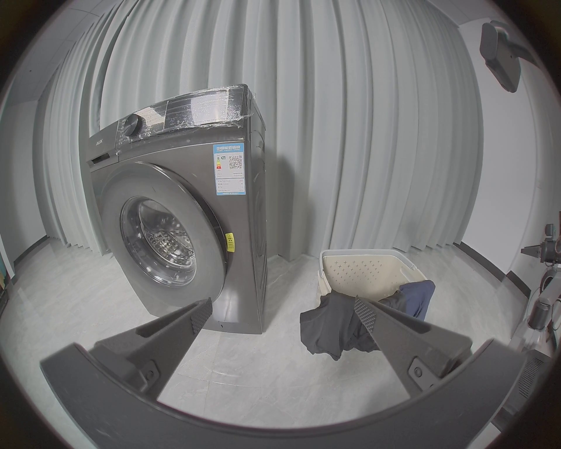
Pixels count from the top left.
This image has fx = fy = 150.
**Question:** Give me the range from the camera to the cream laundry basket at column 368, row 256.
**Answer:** 577 millimetres.

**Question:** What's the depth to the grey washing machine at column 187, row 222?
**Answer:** Estimated at 309 millimetres.

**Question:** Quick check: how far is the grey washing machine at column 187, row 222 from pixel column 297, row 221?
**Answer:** ~710 millimetres

